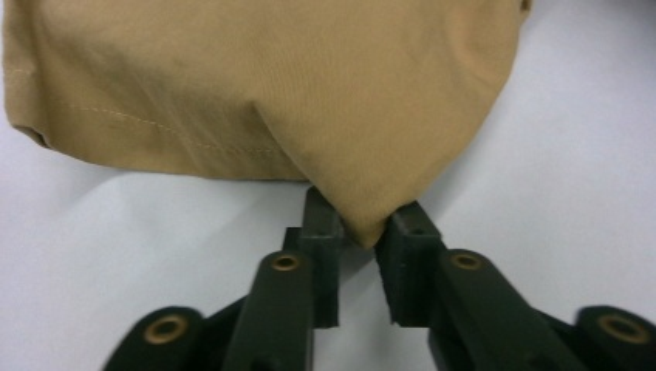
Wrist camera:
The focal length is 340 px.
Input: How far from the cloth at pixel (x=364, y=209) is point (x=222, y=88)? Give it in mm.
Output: 44
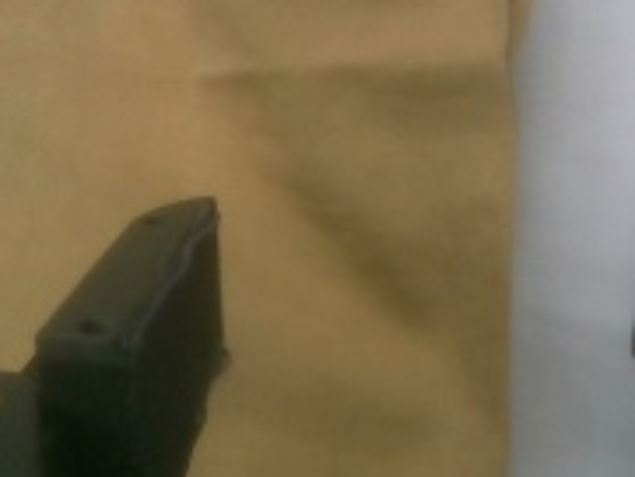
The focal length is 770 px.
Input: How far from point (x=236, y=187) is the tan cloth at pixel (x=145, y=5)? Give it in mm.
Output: 50
